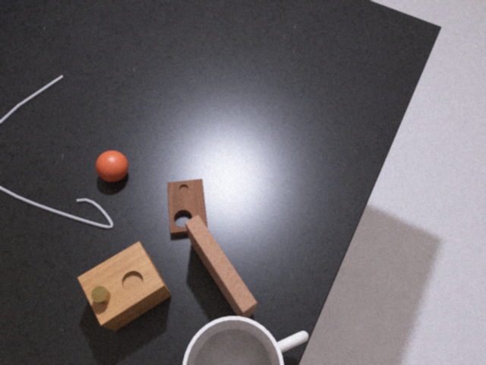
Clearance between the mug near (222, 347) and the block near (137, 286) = 6.3 centimetres
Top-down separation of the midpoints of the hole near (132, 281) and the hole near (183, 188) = 13.4 centimetres
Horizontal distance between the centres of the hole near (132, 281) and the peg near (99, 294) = 3.2 centimetres
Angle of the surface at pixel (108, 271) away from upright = 90°
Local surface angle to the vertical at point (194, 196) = 90°
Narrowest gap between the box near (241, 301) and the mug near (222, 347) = 0.5 centimetres
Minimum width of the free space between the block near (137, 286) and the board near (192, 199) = 3.6 centimetres
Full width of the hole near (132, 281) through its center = 2.2 centimetres
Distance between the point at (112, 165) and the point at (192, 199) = 10.7 centimetres
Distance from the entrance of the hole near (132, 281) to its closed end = 0.6 centimetres
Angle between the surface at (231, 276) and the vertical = 90°
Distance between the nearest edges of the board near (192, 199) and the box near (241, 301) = 0.5 centimetres
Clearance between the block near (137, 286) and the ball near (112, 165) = 10.3 centimetres
